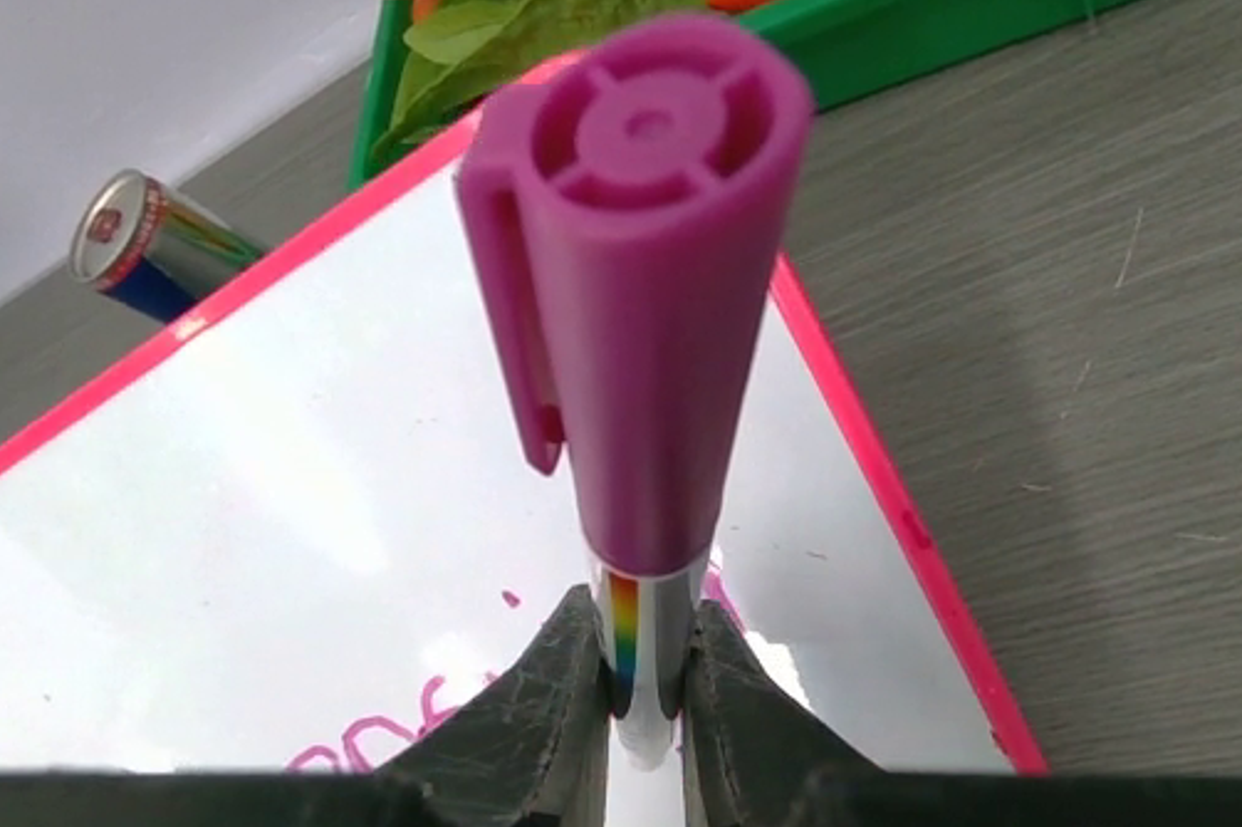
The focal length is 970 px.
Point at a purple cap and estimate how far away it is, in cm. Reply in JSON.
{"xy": [637, 278], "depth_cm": 4.0}
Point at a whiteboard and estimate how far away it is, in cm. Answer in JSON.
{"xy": [265, 575], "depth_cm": 21.9}
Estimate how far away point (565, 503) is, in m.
0.198
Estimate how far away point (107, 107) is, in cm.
65.0
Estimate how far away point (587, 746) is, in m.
0.094
